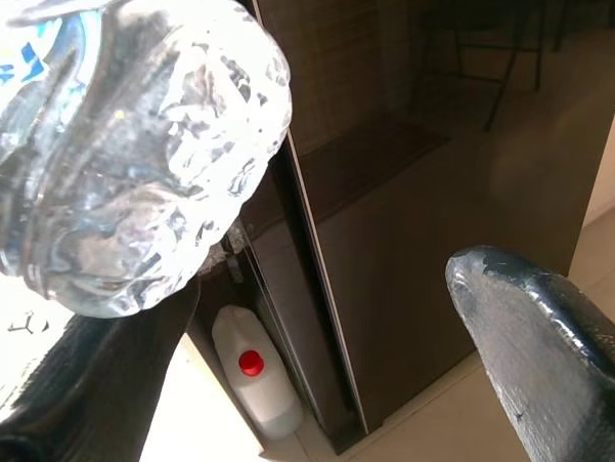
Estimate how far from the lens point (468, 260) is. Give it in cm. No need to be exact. 9
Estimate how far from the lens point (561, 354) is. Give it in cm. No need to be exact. 6
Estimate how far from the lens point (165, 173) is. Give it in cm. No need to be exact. 7
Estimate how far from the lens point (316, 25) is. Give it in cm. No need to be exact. 31
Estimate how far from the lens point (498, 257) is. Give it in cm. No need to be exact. 8
